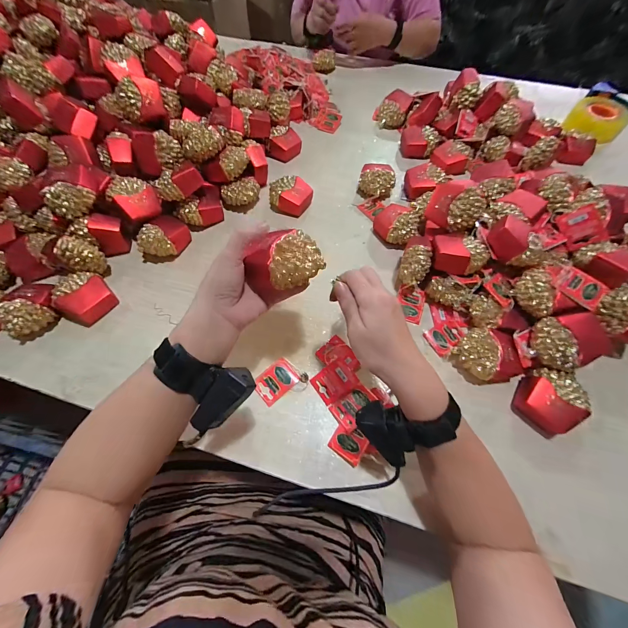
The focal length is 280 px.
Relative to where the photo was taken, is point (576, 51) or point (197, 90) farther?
point (576, 51)

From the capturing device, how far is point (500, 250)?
418 mm

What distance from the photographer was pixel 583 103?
0.683 m

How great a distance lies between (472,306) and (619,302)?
0.617 ft

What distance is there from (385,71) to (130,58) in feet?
2.172

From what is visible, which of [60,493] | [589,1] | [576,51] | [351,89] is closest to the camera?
[60,493]

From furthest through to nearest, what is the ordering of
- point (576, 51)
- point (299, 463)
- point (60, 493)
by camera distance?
point (576, 51) > point (299, 463) > point (60, 493)

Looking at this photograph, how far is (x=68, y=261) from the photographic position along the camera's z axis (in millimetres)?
437

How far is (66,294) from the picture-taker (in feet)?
1.388

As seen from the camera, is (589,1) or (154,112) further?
(589,1)

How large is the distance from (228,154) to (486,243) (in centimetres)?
47.3

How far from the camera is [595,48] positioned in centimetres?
153.6

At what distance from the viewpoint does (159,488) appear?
1.598ft

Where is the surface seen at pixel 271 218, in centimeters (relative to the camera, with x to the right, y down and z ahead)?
(-8.4, -19.1, 55.1)

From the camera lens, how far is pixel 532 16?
1.462 meters

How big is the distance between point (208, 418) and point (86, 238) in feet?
1.314

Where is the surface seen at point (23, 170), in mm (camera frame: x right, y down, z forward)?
(-509, -251, 484)

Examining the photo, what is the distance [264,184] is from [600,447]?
104.7 centimetres

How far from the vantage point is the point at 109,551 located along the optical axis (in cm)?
23.0

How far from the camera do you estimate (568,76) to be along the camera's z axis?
65.34 inches

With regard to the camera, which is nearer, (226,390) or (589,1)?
(226,390)

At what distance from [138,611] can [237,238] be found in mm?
306

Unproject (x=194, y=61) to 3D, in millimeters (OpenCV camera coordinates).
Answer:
(-271, -573, 627)
